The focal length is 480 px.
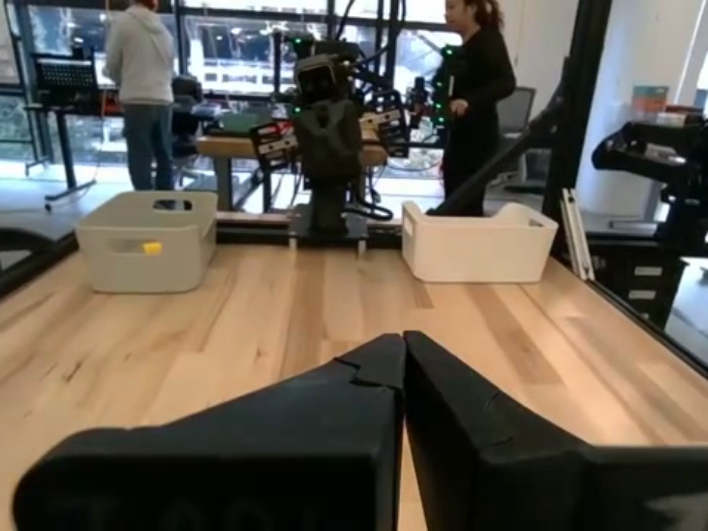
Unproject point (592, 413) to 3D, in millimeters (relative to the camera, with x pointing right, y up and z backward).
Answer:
(195, -122, -387)

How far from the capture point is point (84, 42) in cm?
387.4

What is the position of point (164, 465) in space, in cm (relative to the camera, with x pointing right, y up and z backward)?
(-1.4, -1.5, -3.5)

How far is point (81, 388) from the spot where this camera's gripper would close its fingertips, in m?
0.37

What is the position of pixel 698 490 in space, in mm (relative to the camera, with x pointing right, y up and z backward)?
(26, -17, -35)

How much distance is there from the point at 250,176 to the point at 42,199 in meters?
2.14

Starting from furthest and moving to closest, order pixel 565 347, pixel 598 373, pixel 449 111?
pixel 449 111
pixel 565 347
pixel 598 373

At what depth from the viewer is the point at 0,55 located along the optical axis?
3.88m

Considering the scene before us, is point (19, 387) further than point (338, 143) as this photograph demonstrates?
No

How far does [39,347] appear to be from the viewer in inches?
17.27

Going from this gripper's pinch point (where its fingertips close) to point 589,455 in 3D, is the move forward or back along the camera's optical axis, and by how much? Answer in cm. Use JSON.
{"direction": "back", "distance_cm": 7.3}

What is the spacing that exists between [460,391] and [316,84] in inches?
21.35

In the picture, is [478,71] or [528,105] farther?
[528,105]

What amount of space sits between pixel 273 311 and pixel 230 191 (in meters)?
1.69

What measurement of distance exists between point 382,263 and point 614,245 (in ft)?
1.29

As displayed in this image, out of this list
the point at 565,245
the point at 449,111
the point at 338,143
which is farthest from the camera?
the point at 449,111

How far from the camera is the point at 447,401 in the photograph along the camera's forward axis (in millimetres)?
71

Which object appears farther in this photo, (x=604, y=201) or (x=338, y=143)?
(x=604, y=201)

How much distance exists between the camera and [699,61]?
133.49 inches

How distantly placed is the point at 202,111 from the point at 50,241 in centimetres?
324.8

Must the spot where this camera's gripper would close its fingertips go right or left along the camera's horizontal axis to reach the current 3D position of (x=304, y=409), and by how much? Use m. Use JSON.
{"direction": "left", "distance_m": 0.016}

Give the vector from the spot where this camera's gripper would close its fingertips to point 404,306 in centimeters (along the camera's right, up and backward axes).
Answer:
(5.0, -2.8, -45.7)

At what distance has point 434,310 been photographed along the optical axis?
21.94 inches

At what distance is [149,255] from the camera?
0.54 m

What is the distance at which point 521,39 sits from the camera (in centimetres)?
378.4

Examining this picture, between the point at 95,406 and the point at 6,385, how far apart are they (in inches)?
3.31

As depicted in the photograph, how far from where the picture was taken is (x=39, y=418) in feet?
1.14
